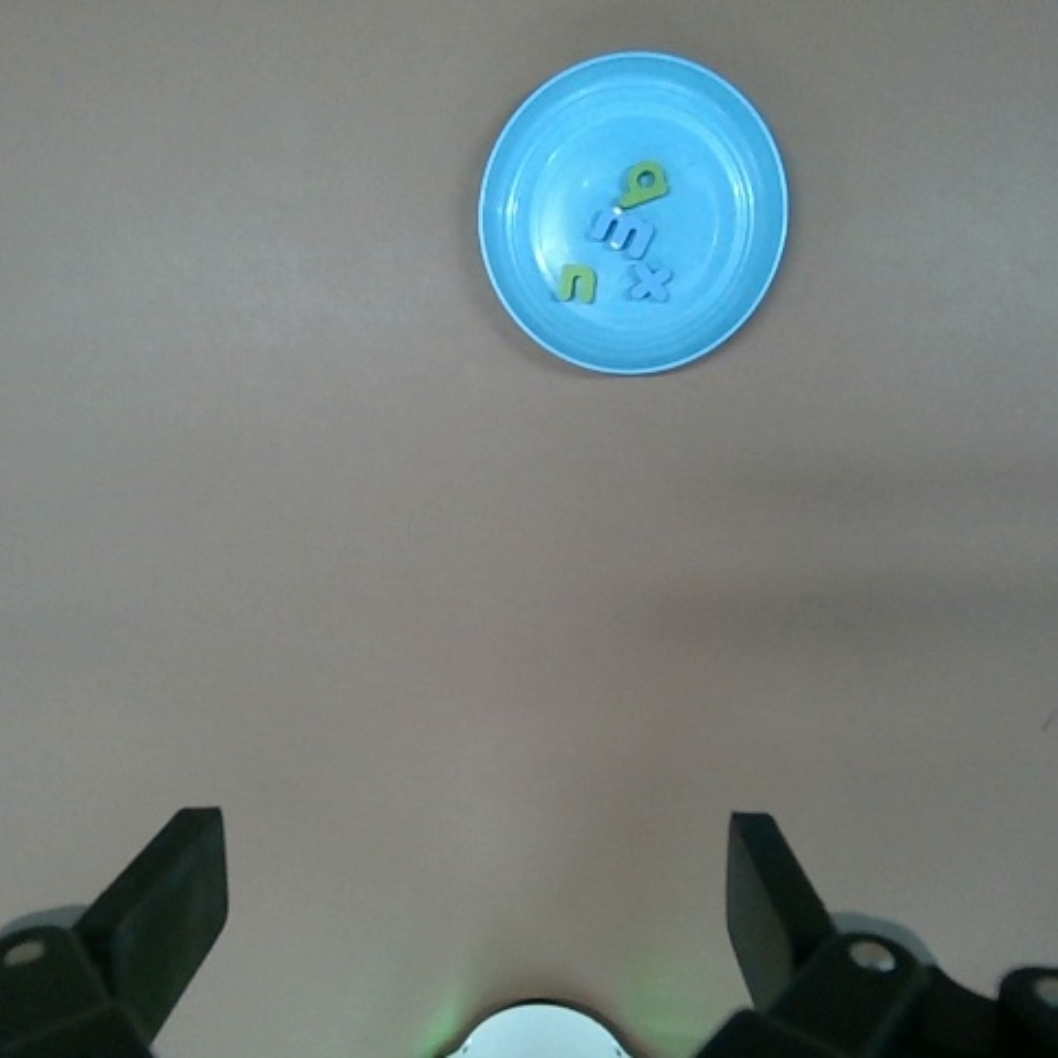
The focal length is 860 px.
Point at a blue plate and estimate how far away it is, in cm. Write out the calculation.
Location: (633, 203)
Opposite edges: (633, 54), (633, 373)
Span in the image = 373 - 54 = 319 px
True span: about 19.9 cm
Depth = focal length * true span / span in the image = 860 * 19.9 / 319 = 53.6 cm
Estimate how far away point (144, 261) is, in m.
0.594
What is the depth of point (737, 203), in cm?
55.9
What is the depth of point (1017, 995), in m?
0.096
